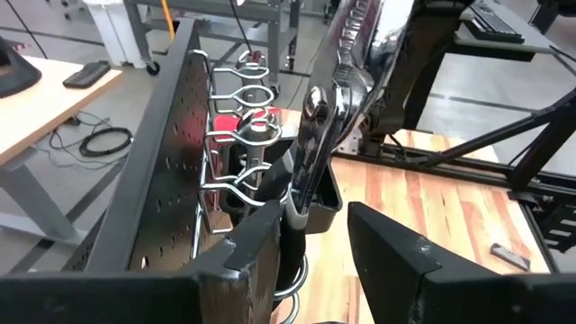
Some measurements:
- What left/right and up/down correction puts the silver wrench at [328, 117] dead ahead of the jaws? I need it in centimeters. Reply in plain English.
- The lateral and vertical move bringing the gripper in line with the silver wrench at [328, 117] is 0.1 cm to the right and 3.9 cm up.
